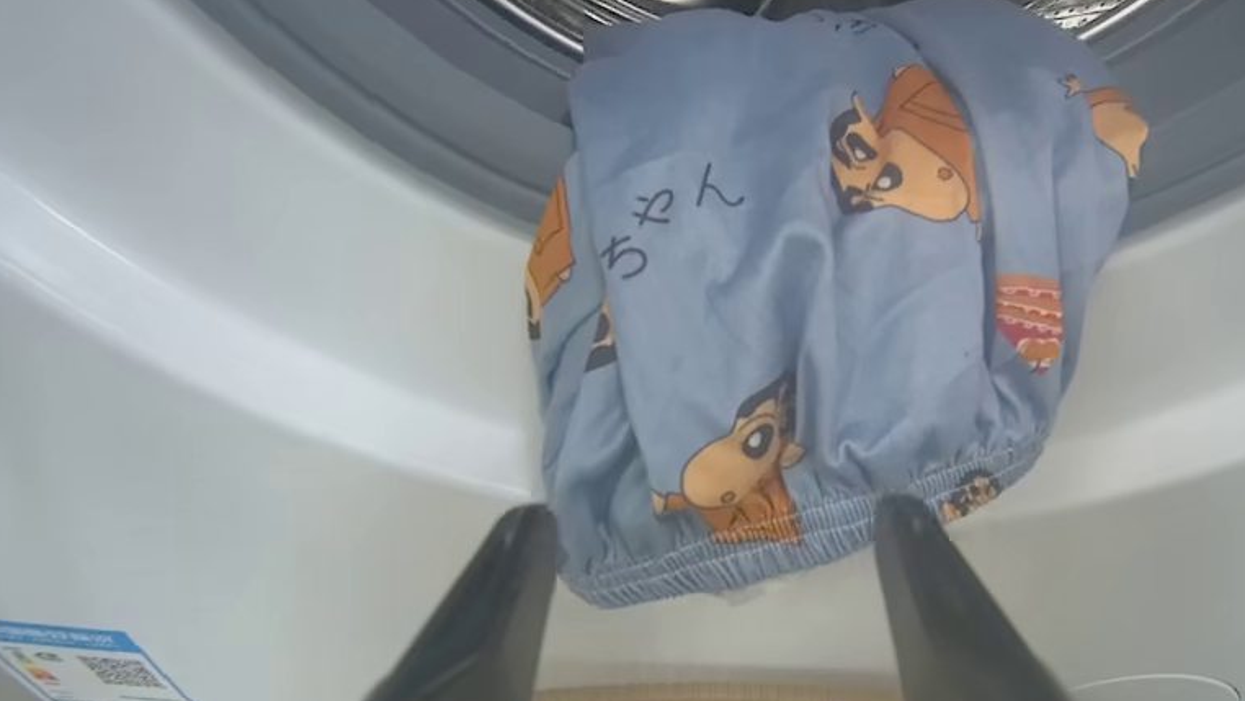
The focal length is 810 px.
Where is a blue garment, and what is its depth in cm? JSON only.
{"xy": [838, 206], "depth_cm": 17.3}
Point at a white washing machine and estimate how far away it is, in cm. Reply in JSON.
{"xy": [133, 138], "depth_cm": 17.6}
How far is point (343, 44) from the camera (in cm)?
16.3
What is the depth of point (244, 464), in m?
0.225
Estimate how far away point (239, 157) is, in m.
0.181
